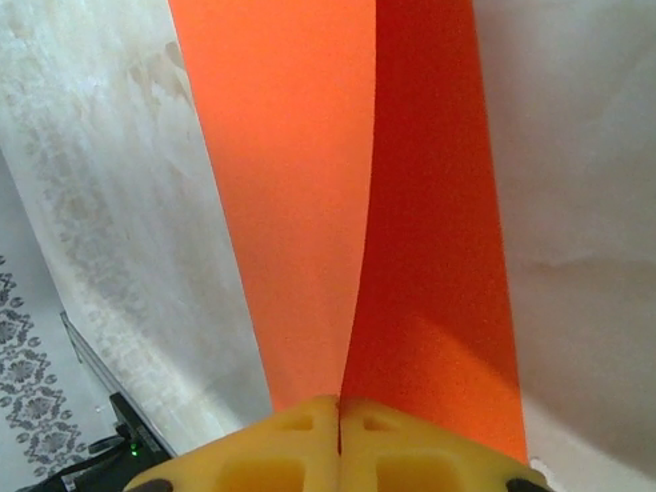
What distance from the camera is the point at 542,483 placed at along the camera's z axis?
0.214 ft

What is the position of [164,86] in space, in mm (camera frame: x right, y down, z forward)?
(-53, -52, 167)

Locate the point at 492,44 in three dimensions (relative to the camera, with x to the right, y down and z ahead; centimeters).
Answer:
(2.4, -2.9, 7.4)

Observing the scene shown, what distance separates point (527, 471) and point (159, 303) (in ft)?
0.781

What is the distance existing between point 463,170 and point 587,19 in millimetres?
29

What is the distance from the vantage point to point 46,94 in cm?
30.2

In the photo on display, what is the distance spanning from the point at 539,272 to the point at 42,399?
2.533 feet

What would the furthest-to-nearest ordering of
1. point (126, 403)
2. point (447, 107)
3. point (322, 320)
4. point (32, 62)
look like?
point (126, 403) > point (32, 62) > point (322, 320) > point (447, 107)

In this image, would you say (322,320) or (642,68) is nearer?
(642,68)

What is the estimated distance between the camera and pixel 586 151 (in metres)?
0.070

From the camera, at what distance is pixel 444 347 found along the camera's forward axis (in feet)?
0.336

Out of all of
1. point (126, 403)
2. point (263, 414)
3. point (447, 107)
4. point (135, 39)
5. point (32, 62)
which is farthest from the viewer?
point (126, 403)

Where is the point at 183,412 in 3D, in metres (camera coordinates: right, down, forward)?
(-0.090, 0.103, 0.330)

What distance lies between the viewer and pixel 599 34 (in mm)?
62

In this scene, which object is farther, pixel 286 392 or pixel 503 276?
pixel 286 392

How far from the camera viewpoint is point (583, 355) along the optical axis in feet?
0.271

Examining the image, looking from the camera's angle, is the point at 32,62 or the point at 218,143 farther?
the point at 32,62

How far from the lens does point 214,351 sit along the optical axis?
232 mm

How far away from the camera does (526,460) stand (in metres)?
0.102

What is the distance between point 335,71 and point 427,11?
2.6cm

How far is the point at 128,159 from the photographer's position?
225mm

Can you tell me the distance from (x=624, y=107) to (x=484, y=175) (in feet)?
0.076

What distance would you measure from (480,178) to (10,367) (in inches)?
29.37
